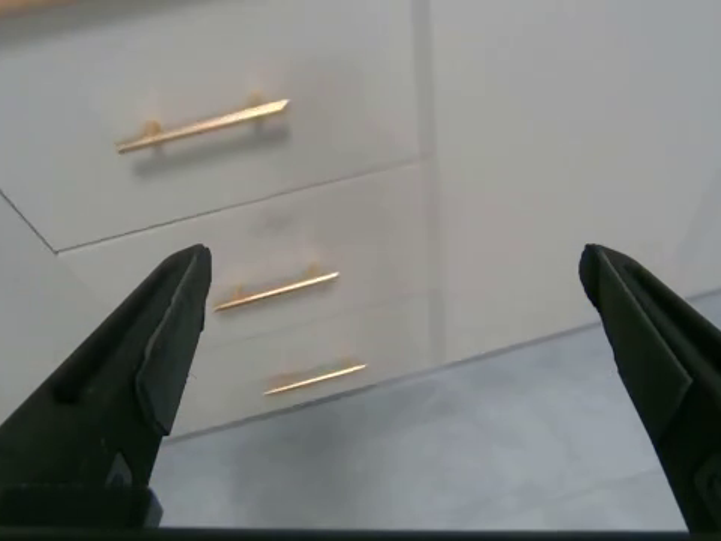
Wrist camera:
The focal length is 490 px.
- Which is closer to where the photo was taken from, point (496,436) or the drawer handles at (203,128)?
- the drawer handles at (203,128)
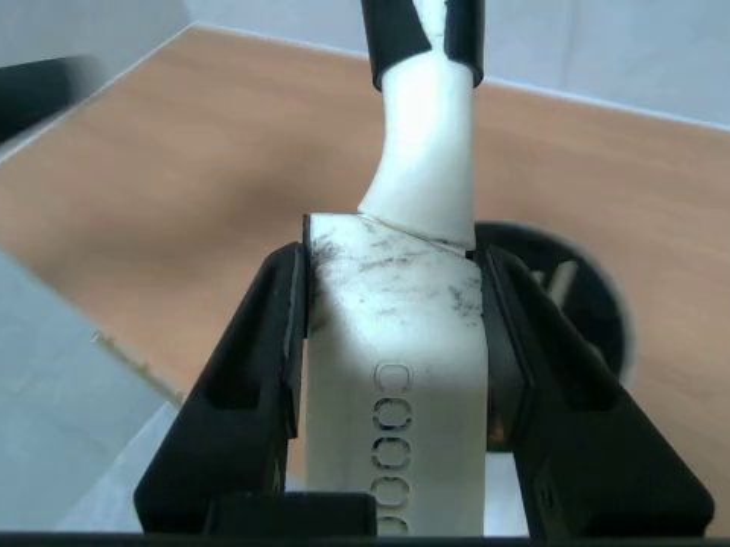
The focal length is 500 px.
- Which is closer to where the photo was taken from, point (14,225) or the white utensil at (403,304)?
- the white utensil at (403,304)
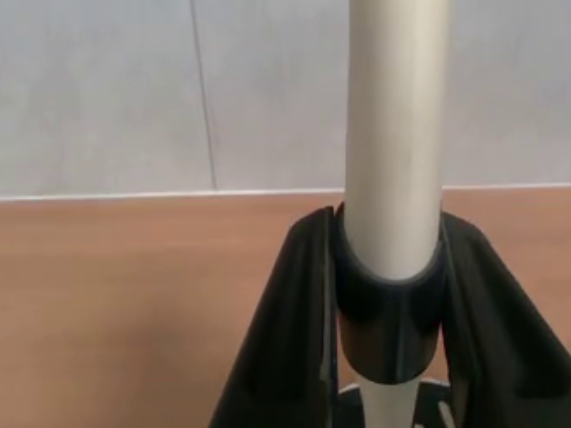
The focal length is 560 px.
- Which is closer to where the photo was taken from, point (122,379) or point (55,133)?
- point (122,379)
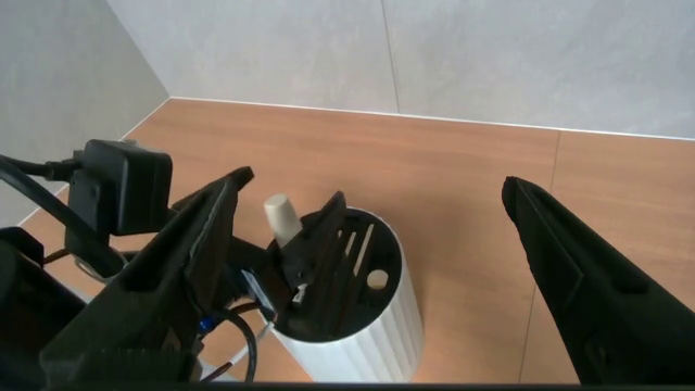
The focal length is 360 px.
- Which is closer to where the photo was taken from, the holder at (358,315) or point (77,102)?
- the holder at (358,315)
